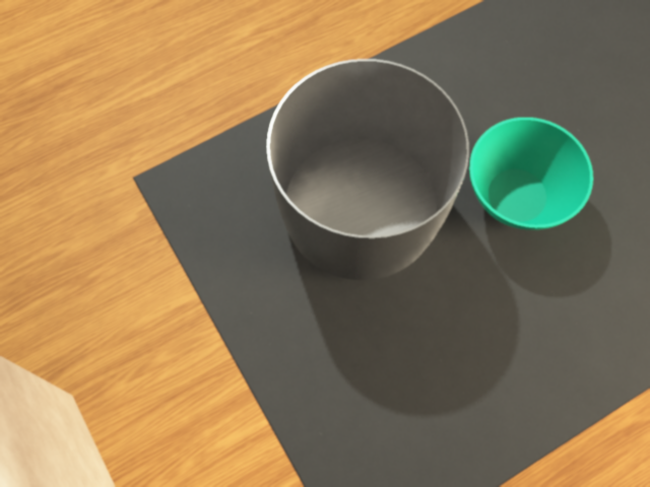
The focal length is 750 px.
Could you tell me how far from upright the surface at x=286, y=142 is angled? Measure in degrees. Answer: 3
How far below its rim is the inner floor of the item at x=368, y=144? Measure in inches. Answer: 5.9
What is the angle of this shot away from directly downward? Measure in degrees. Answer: 21
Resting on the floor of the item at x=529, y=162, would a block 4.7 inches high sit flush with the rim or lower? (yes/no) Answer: No
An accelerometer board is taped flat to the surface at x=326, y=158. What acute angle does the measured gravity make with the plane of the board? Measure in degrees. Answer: 90
